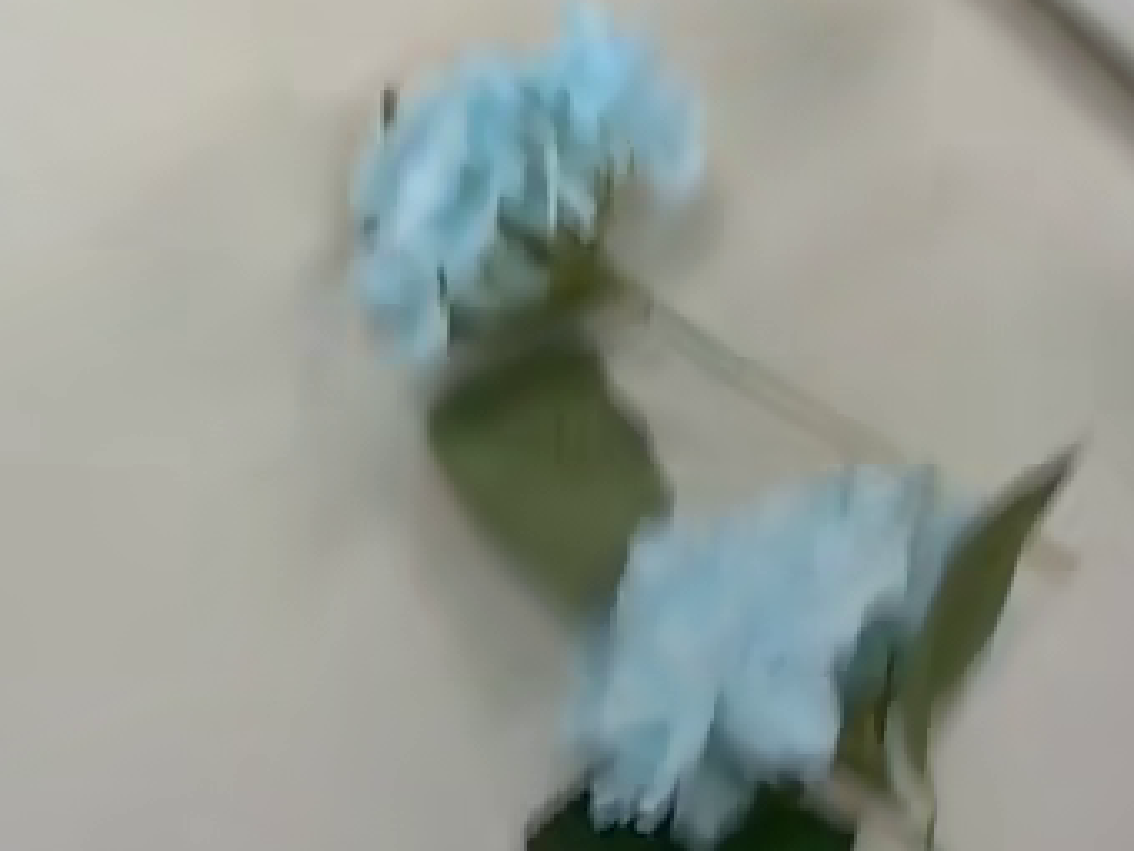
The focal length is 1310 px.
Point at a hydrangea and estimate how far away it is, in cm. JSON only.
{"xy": [468, 188], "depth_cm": 41.8}
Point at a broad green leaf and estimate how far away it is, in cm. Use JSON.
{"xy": [545, 462], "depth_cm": 44.3}
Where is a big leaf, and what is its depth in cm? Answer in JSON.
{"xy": [975, 589], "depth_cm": 41.1}
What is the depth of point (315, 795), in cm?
37.0
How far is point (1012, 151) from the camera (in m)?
0.629
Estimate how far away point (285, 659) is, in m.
0.387
